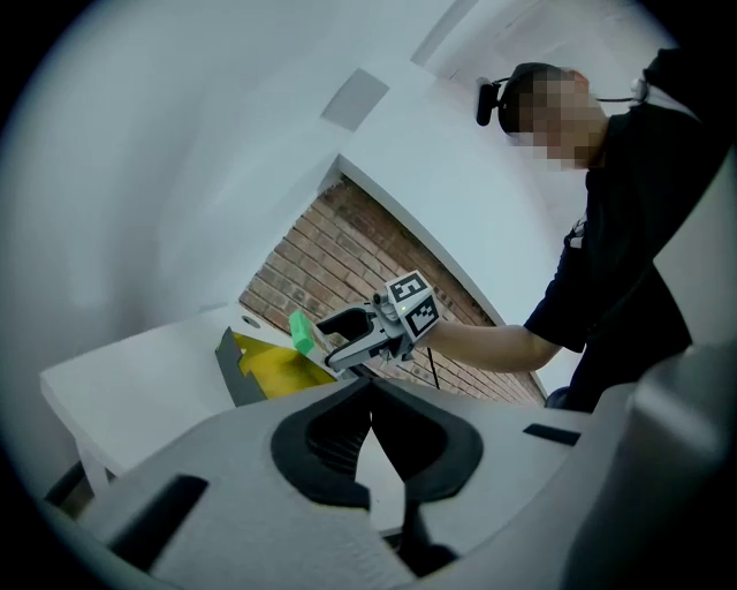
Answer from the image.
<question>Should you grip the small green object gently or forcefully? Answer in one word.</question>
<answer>Gently</answer>
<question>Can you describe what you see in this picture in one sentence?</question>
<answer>A person in dark clothing with a head-mounted device uses a gripper with black-and-white markers to hold a small green object near a yellow and grey item on a white table, with a brick-patterned surface behind.</answer>
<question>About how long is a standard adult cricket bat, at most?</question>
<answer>About 96.5 centimetres</answer>
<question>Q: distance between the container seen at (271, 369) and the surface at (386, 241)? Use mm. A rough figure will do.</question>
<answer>Roughly 705mm.</answer>
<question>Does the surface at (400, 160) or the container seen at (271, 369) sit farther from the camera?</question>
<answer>The surface at (400, 160).</answer>
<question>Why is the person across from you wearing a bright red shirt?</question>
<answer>The shirt is black, not red.</answer>
